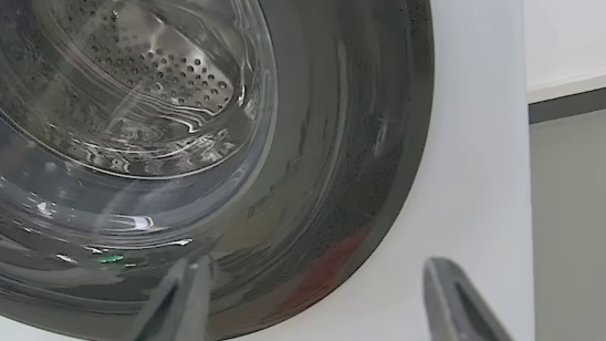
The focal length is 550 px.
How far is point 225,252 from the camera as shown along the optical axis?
17.62 inches

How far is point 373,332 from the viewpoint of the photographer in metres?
0.527

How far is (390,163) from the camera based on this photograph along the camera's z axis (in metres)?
0.367

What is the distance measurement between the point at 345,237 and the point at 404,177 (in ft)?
0.230

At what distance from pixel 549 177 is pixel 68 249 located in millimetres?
753

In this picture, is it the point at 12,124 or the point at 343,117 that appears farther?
the point at 12,124

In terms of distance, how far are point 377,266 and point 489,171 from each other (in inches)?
5.03

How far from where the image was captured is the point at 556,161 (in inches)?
36.90

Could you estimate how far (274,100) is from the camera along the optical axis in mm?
391

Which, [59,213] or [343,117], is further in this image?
[59,213]

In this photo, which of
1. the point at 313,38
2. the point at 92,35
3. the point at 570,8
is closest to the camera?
the point at 313,38

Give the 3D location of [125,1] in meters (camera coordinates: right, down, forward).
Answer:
(-0.130, -0.123, 0.420)

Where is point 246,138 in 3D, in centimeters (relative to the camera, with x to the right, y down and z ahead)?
(-4.5, -2.5, 43.8)

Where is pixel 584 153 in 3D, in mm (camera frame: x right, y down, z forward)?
(477, -29, 934)

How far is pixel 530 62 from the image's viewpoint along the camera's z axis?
1.003 metres

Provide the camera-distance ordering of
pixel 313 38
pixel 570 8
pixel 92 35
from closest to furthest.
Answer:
pixel 313 38 → pixel 92 35 → pixel 570 8

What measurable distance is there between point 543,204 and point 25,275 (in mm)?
733

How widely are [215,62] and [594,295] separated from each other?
55.8 centimetres

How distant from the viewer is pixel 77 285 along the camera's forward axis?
0.479m

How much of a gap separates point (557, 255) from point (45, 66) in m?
0.675

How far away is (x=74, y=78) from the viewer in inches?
18.01

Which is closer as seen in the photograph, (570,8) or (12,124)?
(12,124)

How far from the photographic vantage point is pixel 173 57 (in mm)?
445
